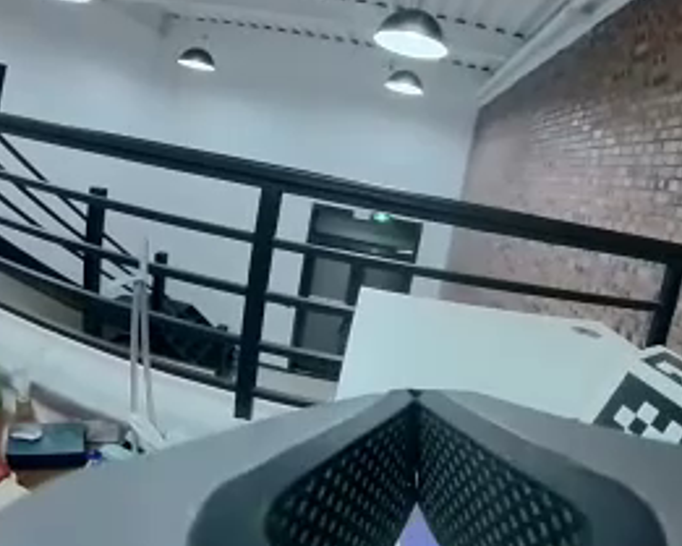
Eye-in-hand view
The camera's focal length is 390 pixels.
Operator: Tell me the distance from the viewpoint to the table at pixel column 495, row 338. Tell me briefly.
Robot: Its depth is about 0.71 m.
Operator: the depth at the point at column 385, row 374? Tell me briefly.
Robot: 0.53 m from the camera.
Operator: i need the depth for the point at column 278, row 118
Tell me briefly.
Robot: 5.92 m from the camera.
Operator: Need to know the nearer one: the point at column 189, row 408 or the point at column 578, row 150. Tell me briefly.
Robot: I'd say the point at column 189, row 408.
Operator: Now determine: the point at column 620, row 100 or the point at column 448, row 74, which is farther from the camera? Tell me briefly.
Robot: The point at column 448, row 74 is deeper.
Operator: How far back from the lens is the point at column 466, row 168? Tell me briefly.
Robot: About 5.89 m.
